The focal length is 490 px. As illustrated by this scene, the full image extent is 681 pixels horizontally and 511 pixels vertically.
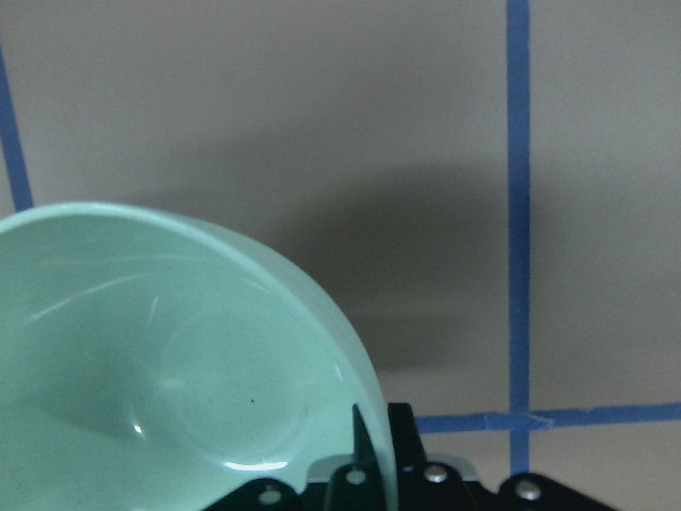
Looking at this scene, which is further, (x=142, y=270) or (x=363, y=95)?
(x=363, y=95)

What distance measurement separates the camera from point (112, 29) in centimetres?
21.5

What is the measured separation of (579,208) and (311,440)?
0.154 m

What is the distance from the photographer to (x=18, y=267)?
0.156 m

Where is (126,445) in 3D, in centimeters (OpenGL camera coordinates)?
(-8.6, -7.4, -19.5)

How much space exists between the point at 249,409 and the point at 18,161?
158 millimetres

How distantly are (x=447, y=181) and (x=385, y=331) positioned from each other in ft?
0.249

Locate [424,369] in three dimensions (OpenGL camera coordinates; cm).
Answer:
(3.9, -5.4, -23.9)

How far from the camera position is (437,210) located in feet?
0.736

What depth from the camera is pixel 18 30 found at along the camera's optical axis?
0.217 metres

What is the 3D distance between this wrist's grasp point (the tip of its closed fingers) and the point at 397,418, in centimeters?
1.9

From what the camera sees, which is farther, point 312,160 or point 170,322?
point 312,160

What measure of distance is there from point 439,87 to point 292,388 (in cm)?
14.1

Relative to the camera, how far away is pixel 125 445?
195 millimetres

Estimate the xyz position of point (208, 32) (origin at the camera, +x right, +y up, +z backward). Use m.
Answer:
(-0.059, 0.098, -0.214)

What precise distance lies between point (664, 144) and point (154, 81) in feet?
0.739

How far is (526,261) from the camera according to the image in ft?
0.744

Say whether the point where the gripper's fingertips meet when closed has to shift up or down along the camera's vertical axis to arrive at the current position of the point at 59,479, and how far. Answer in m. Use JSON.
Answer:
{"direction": "down", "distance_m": 0.023}

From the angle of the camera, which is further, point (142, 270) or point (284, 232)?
point (284, 232)

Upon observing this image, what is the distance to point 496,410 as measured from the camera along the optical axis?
241mm

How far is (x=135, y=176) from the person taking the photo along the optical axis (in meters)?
0.228

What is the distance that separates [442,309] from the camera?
23.3 cm

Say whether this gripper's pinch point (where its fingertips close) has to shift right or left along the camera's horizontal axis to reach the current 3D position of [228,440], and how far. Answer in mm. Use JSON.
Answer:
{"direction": "left", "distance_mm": 60}

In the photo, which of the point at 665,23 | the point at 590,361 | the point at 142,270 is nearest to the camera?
the point at 142,270

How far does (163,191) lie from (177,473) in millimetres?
122

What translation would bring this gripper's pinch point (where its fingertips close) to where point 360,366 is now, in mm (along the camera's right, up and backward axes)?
(-7, 21, -3)

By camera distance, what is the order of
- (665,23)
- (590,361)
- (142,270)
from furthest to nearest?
1. (590,361)
2. (665,23)
3. (142,270)
